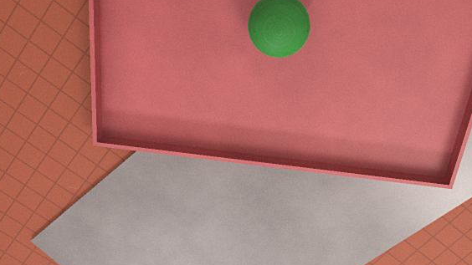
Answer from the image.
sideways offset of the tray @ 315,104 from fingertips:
35 millimeters right.
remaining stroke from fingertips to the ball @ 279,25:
245 millimeters.
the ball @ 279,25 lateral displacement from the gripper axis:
7 millimeters right.
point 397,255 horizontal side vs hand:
Right.
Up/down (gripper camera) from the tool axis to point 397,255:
Down.
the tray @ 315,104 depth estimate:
381 millimeters.
